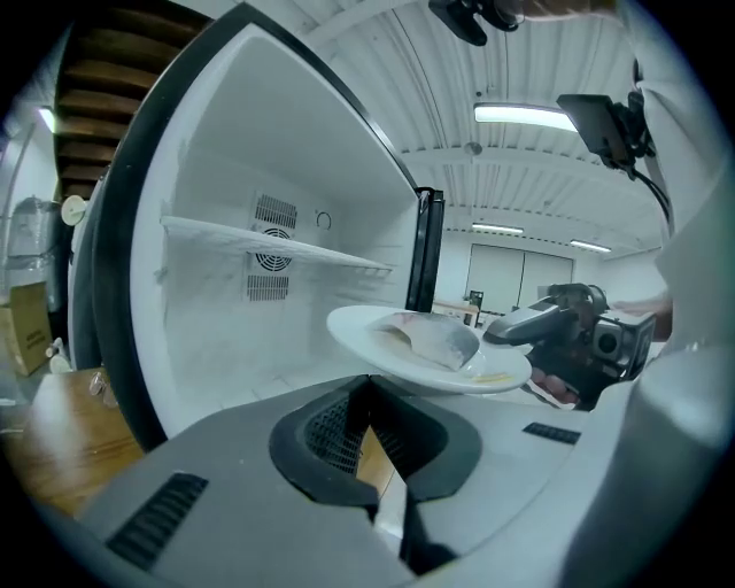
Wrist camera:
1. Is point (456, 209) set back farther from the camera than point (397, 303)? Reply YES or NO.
YES.
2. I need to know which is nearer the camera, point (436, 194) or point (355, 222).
Point (436, 194).
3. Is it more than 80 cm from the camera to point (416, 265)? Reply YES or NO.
NO.
